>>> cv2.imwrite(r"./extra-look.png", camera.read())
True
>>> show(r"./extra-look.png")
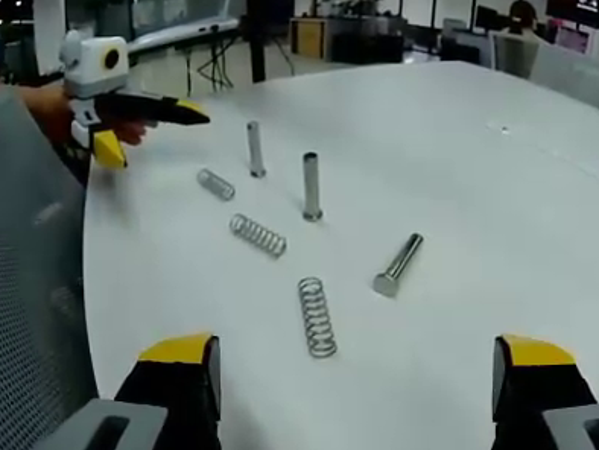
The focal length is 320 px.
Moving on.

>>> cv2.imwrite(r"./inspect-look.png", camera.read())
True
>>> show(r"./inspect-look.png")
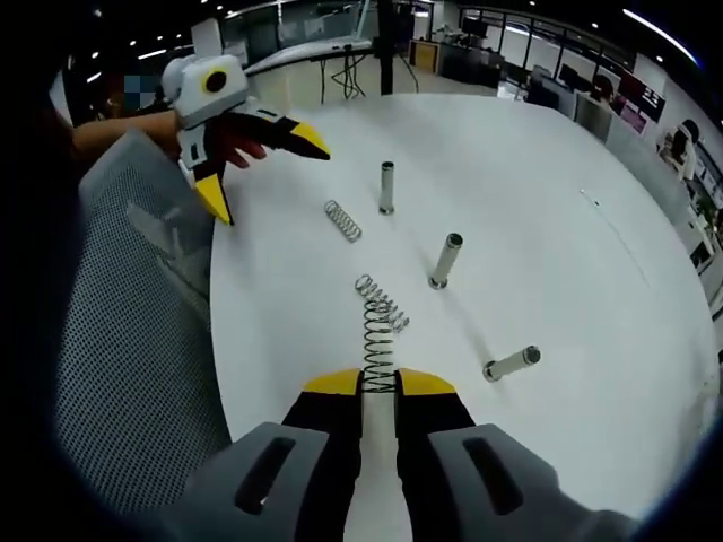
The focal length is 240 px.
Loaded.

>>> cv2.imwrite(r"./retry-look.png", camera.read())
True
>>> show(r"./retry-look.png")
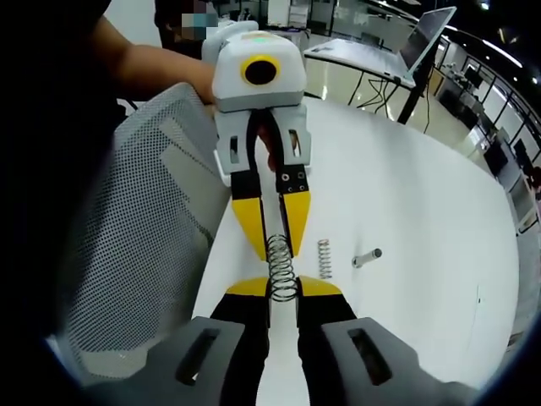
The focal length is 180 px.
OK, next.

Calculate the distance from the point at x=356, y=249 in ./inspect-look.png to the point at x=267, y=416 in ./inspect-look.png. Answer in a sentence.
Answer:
Measured point to point, the point at x=356, y=249 in ./inspect-look.png and the point at x=267, y=416 in ./inspect-look.png are 16.5 centimeters apart.
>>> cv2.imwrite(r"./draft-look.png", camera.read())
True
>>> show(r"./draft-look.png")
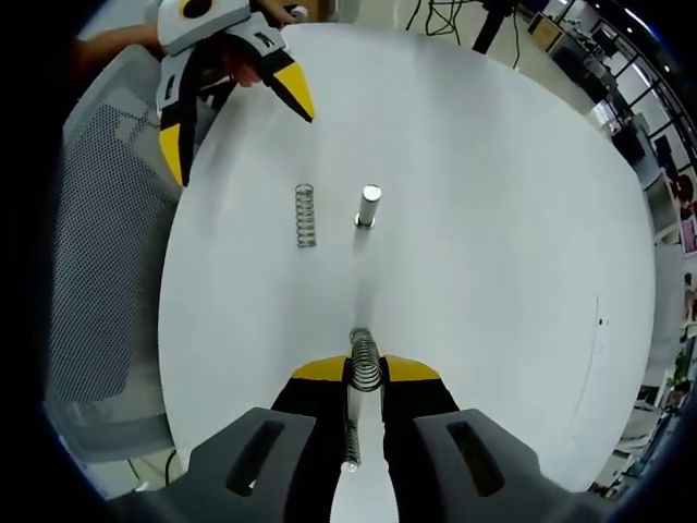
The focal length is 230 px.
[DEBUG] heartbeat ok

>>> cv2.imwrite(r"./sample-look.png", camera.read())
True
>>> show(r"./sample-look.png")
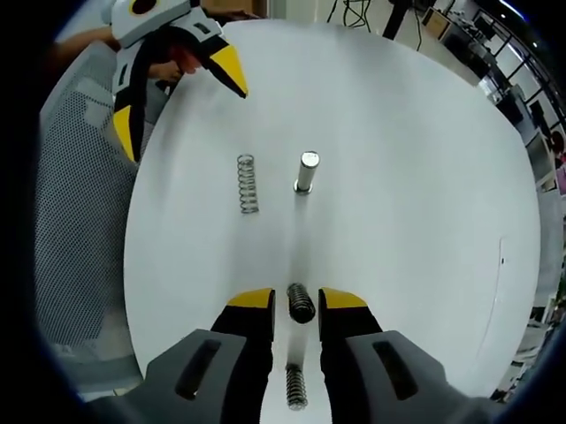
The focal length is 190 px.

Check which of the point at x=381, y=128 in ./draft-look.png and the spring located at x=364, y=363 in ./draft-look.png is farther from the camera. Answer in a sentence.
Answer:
From the camera's viewpoint, the farther of the point at x=381, y=128 in ./draft-look.png and the spring located at x=364, y=363 in ./draft-look.png is the point at x=381, y=128 in ./draft-look.png.
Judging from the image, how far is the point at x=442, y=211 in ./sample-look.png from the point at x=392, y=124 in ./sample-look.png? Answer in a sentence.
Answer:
In the real scene, the point at x=442, y=211 in ./sample-look.png and the point at x=392, y=124 in ./sample-look.png are separated by 12.2 centimeters, point to point.
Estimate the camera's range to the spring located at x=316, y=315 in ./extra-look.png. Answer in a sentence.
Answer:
Along the camera's viewing axis, the spring located at x=316, y=315 in ./extra-look.png is 19.5 centimeters out.
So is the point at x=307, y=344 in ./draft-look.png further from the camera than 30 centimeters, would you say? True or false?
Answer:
False
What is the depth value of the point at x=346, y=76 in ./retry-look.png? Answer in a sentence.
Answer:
Along the camera's viewing axis, the point at x=346, y=76 in ./retry-look.png is 185.7 centimeters out.
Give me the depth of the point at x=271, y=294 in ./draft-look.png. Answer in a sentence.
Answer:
From the look of it, the point at x=271, y=294 in ./draft-look.png is 17.5 centimeters from the camera.
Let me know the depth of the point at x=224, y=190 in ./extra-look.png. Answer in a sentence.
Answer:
Measured from the camera, the point at x=224, y=190 in ./extra-look.png is 31.5 centimeters away.
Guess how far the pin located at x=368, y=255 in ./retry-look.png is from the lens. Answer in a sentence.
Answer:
The camera depth at the pin located at x=368, y=255 in ./retry-look.png is 18.0 centimeters.
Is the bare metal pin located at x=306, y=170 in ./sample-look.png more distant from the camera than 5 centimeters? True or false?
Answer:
True
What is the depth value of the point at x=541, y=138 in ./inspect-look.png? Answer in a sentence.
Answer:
The distance between the lens and the point at x=541, y=138 in ./inspect-look.png is 40.4 centimeters.
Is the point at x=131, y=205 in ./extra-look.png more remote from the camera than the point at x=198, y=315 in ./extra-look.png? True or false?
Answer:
True
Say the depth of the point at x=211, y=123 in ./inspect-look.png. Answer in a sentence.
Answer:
The distance between the camera and the point at x=211, y=123 in ./inspect-look.png comes out to 16.6 centimeters.
